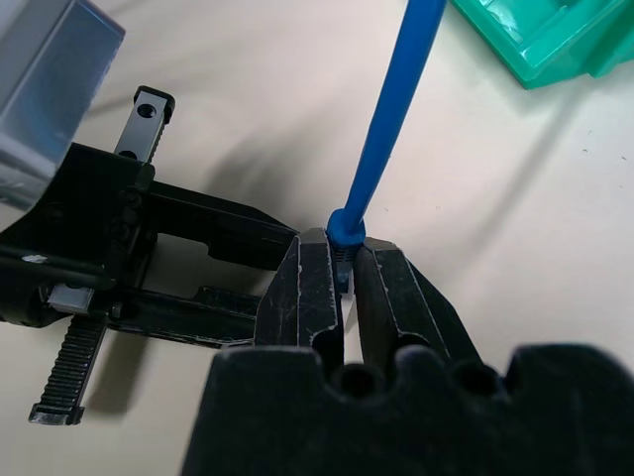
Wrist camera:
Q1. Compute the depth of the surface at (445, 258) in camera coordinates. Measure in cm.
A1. I'd estimate 15.0 cm.

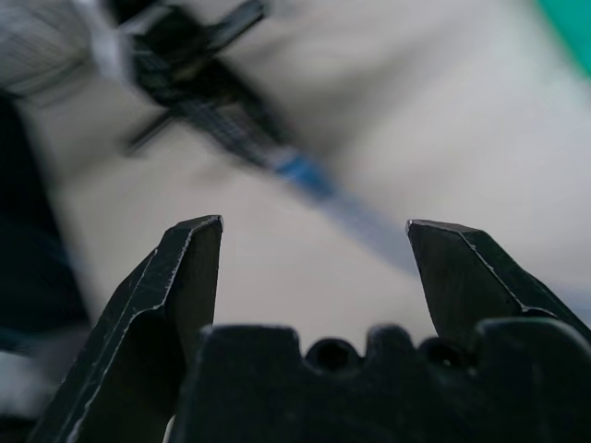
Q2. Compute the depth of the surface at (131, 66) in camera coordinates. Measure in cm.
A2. I'd estimate 19.1 cm.

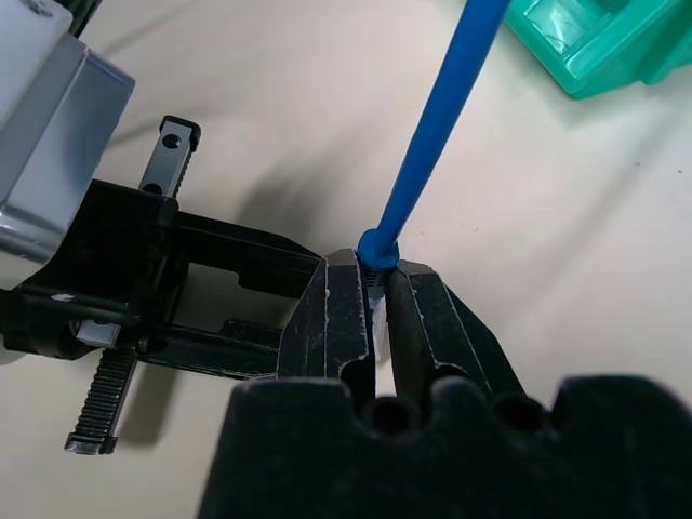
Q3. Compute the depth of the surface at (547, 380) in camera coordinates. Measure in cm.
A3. I'd estimate 14.2 cm.

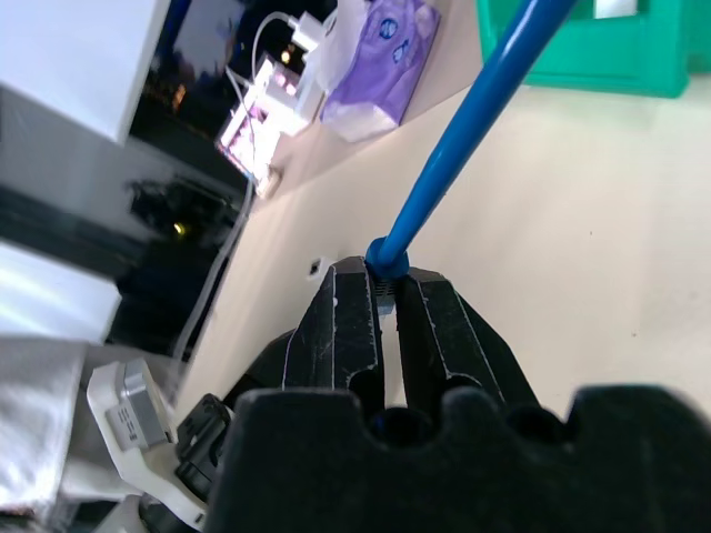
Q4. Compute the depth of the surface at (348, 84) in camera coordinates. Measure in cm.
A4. I'd estimate 37.7 cm.

